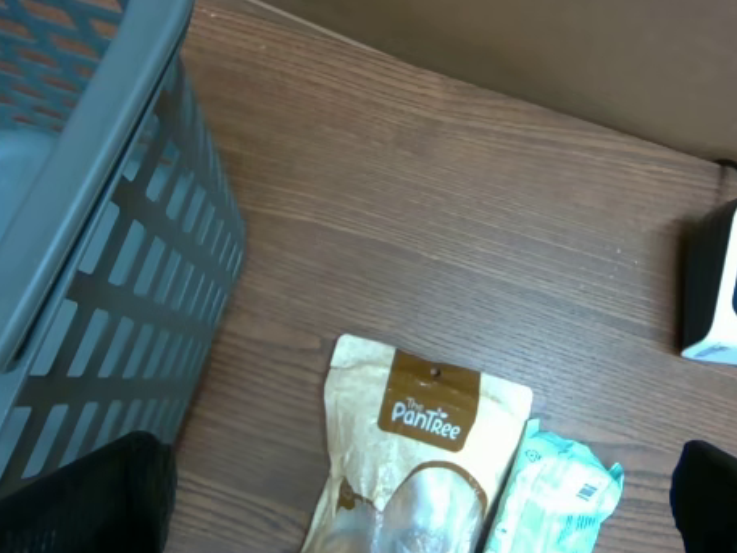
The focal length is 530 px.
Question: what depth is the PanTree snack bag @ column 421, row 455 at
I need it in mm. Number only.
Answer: 358

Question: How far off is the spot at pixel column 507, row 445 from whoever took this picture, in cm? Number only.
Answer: 37.3

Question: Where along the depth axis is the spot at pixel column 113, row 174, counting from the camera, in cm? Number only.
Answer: 16.8

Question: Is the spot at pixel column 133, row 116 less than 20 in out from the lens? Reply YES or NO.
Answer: YES

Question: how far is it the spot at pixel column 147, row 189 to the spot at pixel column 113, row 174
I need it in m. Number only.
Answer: 0.057

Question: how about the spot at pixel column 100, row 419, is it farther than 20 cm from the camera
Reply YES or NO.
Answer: YES

